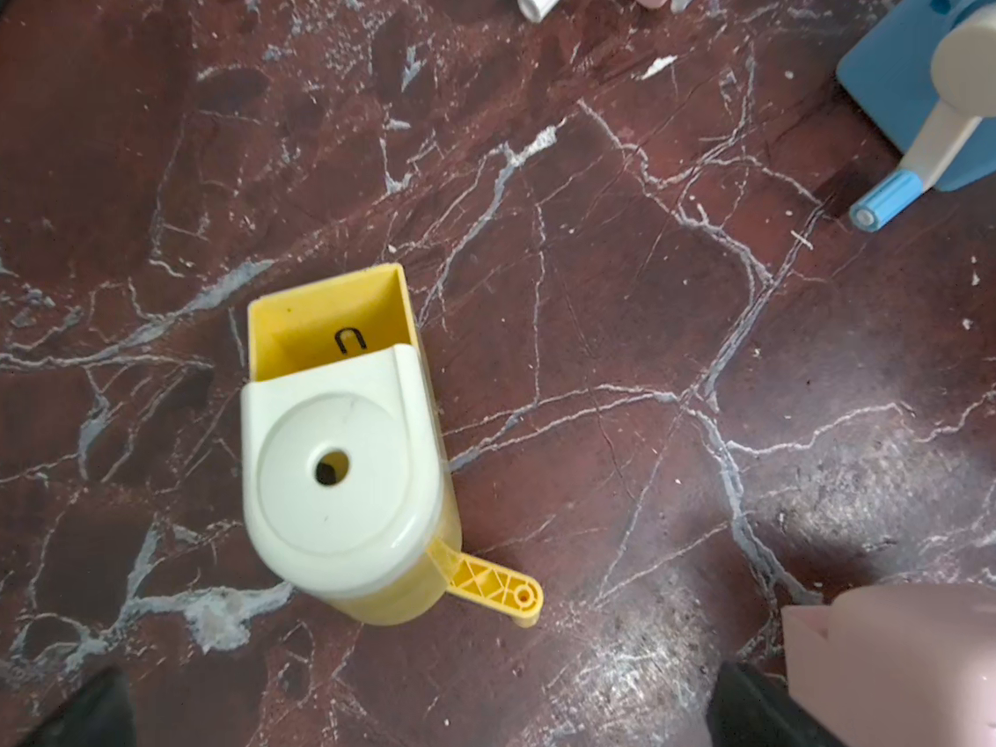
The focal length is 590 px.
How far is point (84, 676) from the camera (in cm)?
21.4
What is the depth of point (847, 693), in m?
0.161
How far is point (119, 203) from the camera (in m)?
0.231
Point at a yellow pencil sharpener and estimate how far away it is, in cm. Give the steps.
Position in the image: (351, 513)
Endpoints: (247, 526), (441, 441)
Size in pixels = sqrt((441 - 247)^2 + (526 - 441)^2) = 212 px
Actual size ≈ 4.8 cm
Distance = focal length * actual size / size in pixels = 590 * 4.8 / 212 = 13.4 cm
